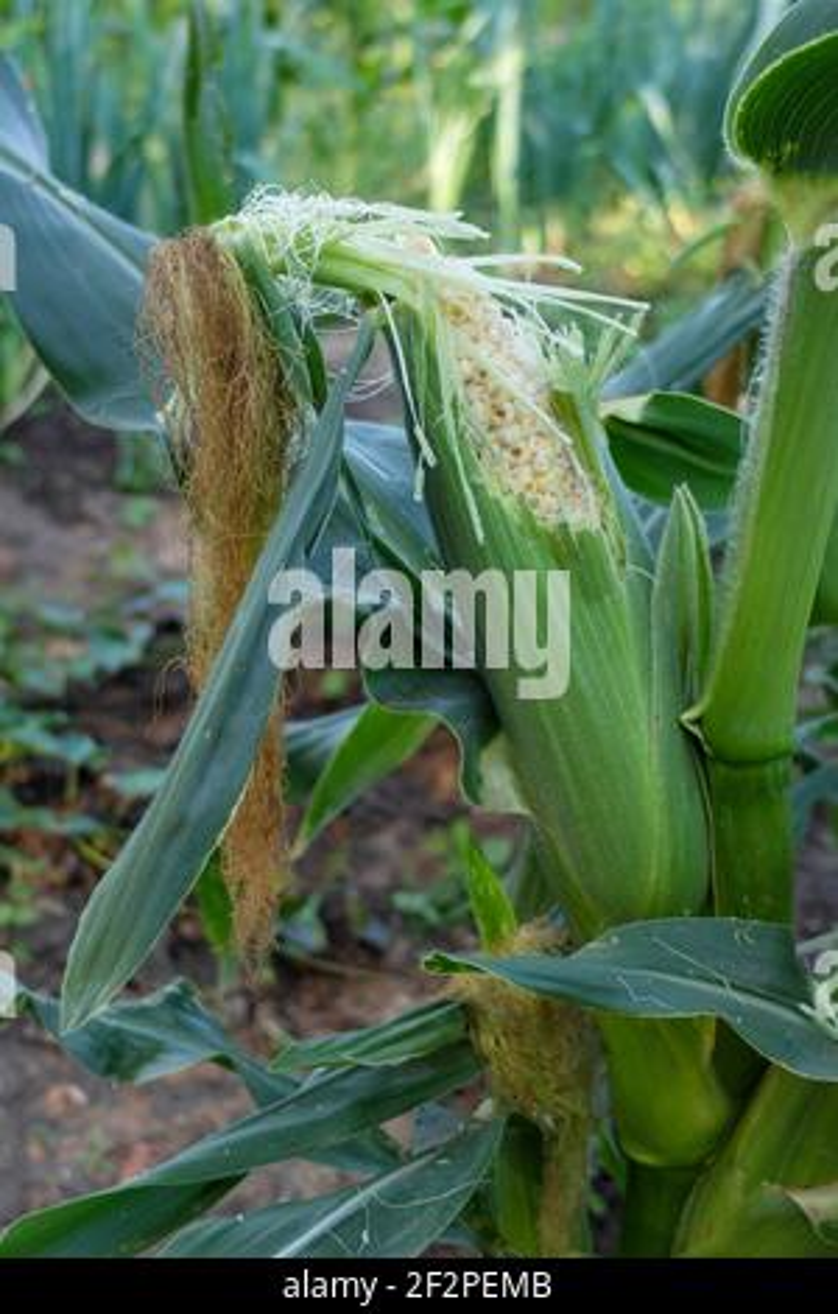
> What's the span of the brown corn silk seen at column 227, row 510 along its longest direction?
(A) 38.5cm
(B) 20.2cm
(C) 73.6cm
B
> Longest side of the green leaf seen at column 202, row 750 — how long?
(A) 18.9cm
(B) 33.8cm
A
